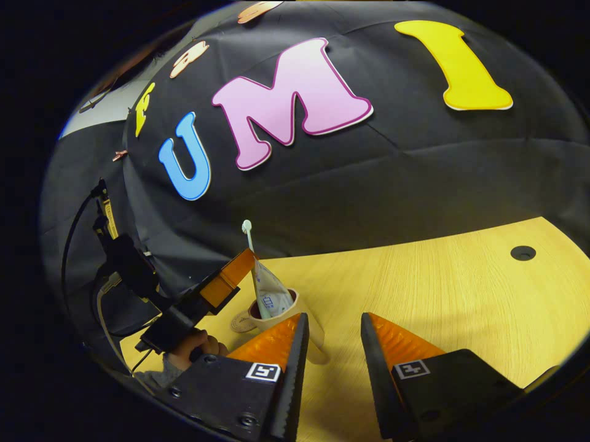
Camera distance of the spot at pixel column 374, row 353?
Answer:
76 millimetres, roughly.
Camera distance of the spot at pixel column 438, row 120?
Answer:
240 millimetres, roughly.
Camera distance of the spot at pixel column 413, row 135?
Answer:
280 millimetres, roughly.
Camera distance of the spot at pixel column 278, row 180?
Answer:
475 millimetres, roughly.
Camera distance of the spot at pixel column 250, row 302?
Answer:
444 millimetres, roughly.
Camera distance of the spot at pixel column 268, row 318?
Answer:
212 millimetres, roughly.
